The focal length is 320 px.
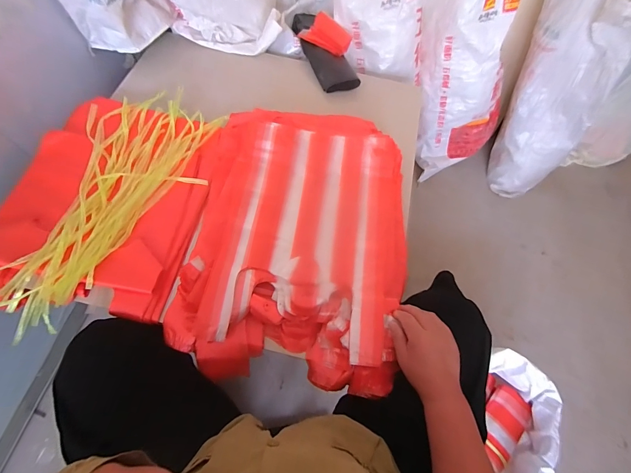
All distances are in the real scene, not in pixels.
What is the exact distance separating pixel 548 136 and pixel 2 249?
154.2 centimetres

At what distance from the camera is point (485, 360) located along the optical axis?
21.94 inches

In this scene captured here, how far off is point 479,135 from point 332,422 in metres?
1.141

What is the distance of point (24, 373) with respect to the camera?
869mm

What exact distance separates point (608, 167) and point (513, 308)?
0.810 metres

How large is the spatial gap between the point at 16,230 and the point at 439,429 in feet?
2.742

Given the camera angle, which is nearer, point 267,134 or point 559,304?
point 267,134

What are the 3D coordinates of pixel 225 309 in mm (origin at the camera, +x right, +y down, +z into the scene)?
(-154, 124, 540)

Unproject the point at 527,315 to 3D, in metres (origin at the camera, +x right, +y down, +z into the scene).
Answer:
(0.738, 0.275, 1.105)

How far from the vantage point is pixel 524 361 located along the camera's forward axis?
29.75 inches

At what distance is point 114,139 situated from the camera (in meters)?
0.711

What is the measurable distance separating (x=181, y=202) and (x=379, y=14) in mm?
730

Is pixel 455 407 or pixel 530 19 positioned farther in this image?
pixel 530 19

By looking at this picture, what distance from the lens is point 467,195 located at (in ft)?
4.139

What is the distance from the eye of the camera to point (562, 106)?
3.346ft

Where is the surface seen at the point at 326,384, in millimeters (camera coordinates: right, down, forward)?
(20, 259, 554)

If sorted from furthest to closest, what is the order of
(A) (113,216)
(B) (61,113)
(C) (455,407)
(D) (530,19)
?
(D) (530,19)
(B) (61,113)
(A) (113,216)
(C) (455,407)

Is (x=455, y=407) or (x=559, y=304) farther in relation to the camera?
(x=559, y=304)

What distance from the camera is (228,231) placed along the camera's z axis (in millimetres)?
595

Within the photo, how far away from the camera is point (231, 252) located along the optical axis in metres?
0.580

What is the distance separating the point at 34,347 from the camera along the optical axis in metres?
0.878

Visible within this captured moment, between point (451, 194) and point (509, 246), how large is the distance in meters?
0.288

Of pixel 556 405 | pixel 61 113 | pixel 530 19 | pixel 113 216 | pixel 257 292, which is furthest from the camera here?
pixel 530 19
